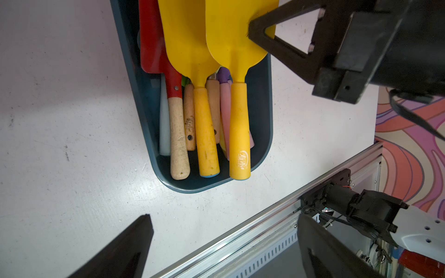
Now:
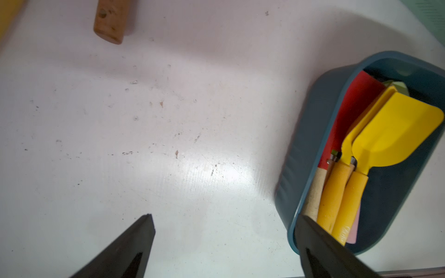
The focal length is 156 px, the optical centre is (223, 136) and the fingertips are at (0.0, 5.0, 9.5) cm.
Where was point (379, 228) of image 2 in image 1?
[263, 133]
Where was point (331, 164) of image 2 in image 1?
[181, 90]
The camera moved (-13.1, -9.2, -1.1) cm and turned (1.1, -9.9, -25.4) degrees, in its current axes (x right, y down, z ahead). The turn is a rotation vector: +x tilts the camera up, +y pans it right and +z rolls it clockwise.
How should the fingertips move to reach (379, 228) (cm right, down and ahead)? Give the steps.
Same point in image 1: (263, 133)
Lens distortion: small
With the camera's turn undone = (263, 133) rotated by (-1.1, 9.9, 25.4) degrees = (289, 160)
Shift in x = 289 - 379 = -90 px
Pixels from centre = 289 - 223 = 66 px
Depth = (focal length * move right - pixels from centre * move ahead) / shift = (156 * (-13.1) - 66 * (-1.1)) / (-90) = (-2043.6 - (-72.6)) / (-90) = -1971 / (-90) = 21.9 cm
Right of the camera ~ 22.1 cm
Down from the camera ~ 12.2 cm
Offset = (right, down, depth) - fingertips = (22.1, 12.2, 21.9) - (0.0, 5.0, 9.5) = (22.1, 7.2, 12.4) cm
Between the fingers? no
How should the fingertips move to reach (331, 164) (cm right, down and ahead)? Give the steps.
Same point in image 1: (181, 90)
Lens distortion: small
With the camera's turn undone = (181, 90) rotated by (-1.1, 9.9, 25.4) degrees = (230, 87)
Shift in x = 230 - 331 = -101 px
Pixels from centre = 230 - 223 = 7 px
Depth = (focal length * move right - pixels from centre * move ahead) / shift = (156 * (-13.1) - 7 * (-1.1)) / (-101) = (-2043.6 - (-7.7)) / (-101) = -2035.9 / (-101) = 20.2 cm
Right of the camera ~ 14.1 cm
Down from the camera ~ 3.4 cm
Offset = (right, down, depth) - fingertips = (14.1, 3.4, 20.2) - (0.0, 5.0, 9.5) = (14.1, -1.6, 10.7) cm
Between the fingers? no
